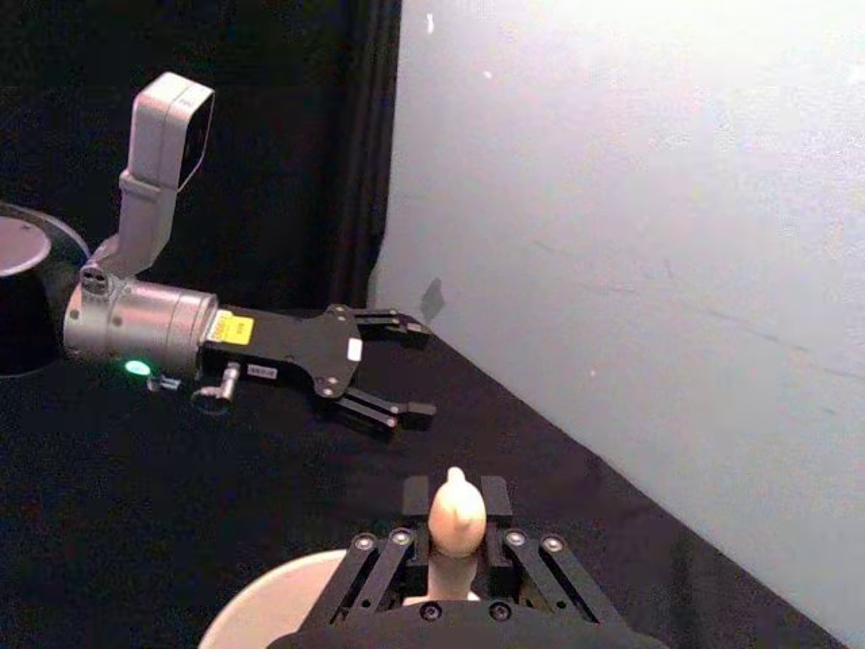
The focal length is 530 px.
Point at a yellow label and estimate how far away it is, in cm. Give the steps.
Location: (233, 330)
Opposite edges: (214, 324), (252, 333)
Span in pixels = √((252 - 214)² + (333 - 324)²) = 39 px
True span ≈ 2.4 cm
Distance from the camera = focal length × true span / span in pixels = 530 × 2.4 / 39 = 32.6 cm
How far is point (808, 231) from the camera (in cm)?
37.3
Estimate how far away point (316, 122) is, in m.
0.91
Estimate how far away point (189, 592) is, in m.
0.31
